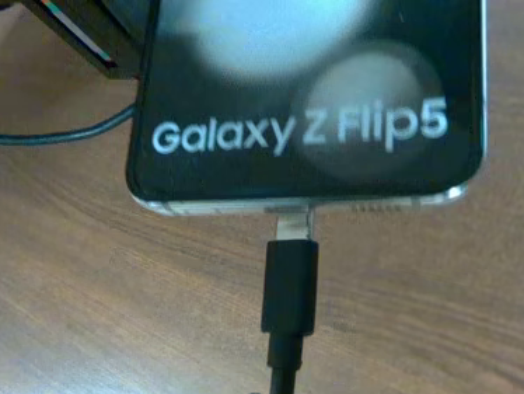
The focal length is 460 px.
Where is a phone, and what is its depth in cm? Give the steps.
Position in the image: (311, 98)
Opposite edges: (136, 107), (485, 107)
Span in the image = 485 - 136 = 349 px
Physical span ≈ 7.0 cm
Depth = focal length * physical span / span in the image = 460 * 7.0 / 349 = 9.2 cm
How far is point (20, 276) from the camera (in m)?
0.46
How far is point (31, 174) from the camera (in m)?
0.52
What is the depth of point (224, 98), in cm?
9.3
